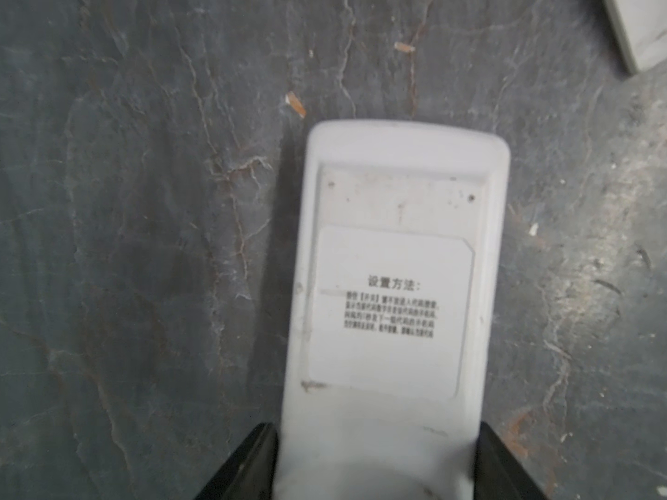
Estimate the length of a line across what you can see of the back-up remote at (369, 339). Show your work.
True size ≈ 5.3 cm
Edge pixels: (290, 332), (487, 350)
Size in the image = √((487 - 290)² + (350 - 332)²) = 198 px
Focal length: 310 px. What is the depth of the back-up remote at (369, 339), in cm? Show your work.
Depth = focal length × true size / size in the image = 310 × 5.3 / 198 = 8.3 cm
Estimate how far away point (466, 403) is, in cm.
8.2
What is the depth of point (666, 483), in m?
0.12
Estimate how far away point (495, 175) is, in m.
0.08
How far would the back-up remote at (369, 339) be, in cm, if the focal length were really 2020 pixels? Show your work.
Depth = focal length × true size / size in the image = 2020 × 5.3 / 198 = 54.1 cm
